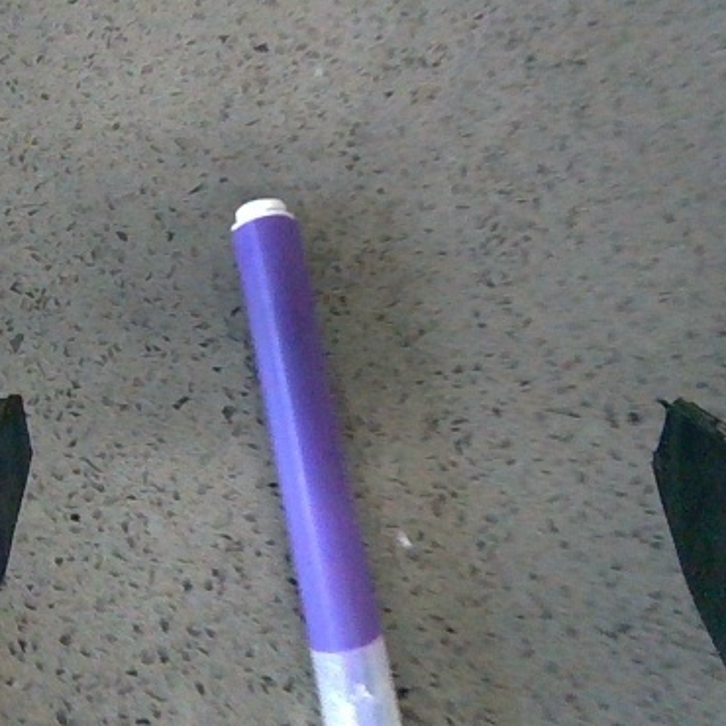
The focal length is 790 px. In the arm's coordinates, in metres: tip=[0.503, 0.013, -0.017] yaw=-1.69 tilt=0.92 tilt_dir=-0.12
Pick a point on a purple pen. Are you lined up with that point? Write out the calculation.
Purple pen: pixel (330, 560)
Where the gripper would land if lowered vertically: (300, 489)
Gap right in the picture ≈ 0.006 m
Gap up in the picture ≈ -0.014 m
Picture right, in the arm's axes = (cos(yaw), sin(yaw)) = (cos(-1.69), sin(-1.69)) = (-0.119, -0.993)
Picture up, in the arm's axes = (-sin(yaw), cos(yaw)) = (0.993, -0.119)
Move = gap right * picture right + gap up * picture up = 0.006 * (-0.119, -0.993) + (-0.014) * (0.993, -0.119) = (-0.015, -0.004) m
New position = tip + move = (0.503, 0.013) + (-0.015, -0.004) = (0.488, 0.009) m
Distance to move = sqrt((-0.015)^2 + (-0.004)^2) = 0.016 m
Lined up (within 0.02 m)? 0.016 < 0.02, so yes
